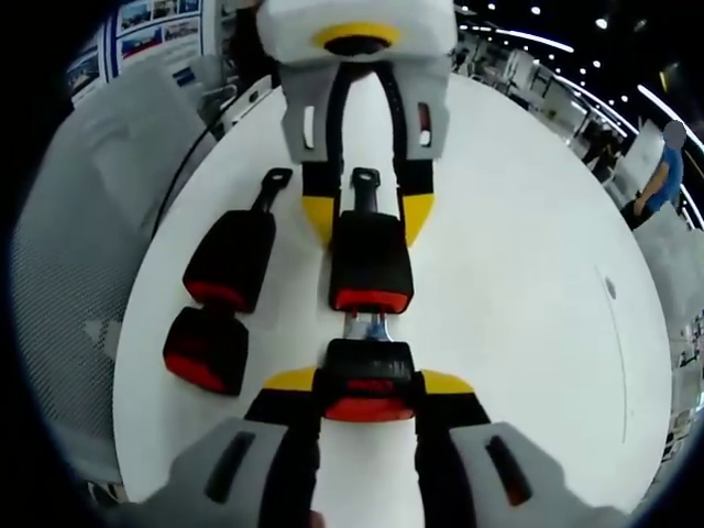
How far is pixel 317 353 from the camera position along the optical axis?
0.14 meters

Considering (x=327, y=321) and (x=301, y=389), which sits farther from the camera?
(x=327, y=321)

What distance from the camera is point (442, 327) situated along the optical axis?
154 mm

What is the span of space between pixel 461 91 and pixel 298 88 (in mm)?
904

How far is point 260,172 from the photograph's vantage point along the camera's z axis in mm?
222

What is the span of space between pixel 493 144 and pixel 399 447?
0.49 m

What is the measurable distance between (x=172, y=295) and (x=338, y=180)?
6.08 inches

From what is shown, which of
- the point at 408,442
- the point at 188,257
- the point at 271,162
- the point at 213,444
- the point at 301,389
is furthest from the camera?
the point at 271,162

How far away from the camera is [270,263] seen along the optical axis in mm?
166

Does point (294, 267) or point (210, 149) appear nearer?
point (294, 267)

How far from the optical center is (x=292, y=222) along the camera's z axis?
188 millimetres

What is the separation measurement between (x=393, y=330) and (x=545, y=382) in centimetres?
14.8

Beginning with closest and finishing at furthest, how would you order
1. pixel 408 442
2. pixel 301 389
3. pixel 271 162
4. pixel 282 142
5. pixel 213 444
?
1. pixel 213 444
2. pixel 301 389
3. pixel 408 442
4. pixel 271 162
5. pixel 282 142

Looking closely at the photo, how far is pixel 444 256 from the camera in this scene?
0.19 metres

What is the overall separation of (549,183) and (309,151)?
0.47m

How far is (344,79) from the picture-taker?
0.10 m

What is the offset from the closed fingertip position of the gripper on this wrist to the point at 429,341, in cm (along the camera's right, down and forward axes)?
(4.4, -1.3, 2.3)

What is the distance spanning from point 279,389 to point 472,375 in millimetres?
127

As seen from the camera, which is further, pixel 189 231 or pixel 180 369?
pixel 189 231

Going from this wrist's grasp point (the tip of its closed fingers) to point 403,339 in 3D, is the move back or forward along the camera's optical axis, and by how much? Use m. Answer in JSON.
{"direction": "forward", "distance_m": 0.022}

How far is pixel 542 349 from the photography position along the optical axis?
0.15 meters

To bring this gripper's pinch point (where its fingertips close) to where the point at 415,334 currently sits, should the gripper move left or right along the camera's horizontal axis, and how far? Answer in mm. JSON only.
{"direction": "right", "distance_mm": 34}

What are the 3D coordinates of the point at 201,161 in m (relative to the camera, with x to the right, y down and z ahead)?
(-0.212, -0.146, 0.236)

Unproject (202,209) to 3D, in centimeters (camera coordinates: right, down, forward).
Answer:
(-15.5, -5.9, 18.8)

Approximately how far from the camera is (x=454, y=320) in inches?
6.22

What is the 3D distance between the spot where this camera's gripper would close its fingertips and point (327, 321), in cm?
4.4

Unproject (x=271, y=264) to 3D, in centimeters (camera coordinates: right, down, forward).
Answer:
(-6.6, -0.4, 16.5)
